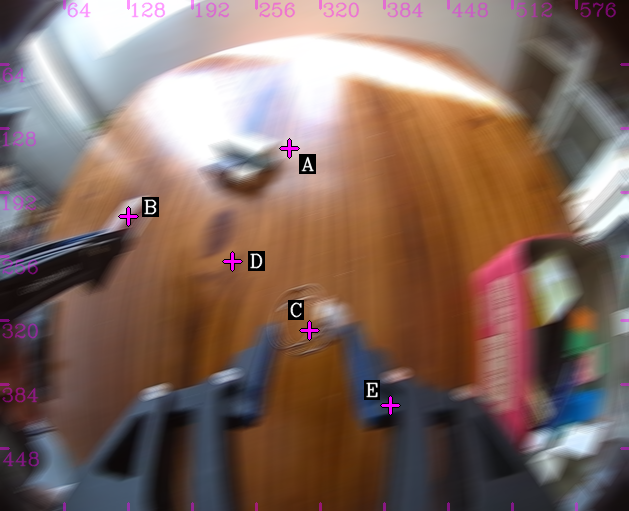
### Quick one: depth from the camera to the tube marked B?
155 mm, roughly.

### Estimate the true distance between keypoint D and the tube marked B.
102 mm

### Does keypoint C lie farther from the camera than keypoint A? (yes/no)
No.

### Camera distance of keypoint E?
68 mm or so.

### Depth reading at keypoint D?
Maybe 194 mm.

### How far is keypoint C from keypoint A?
It comes to 186 mm.

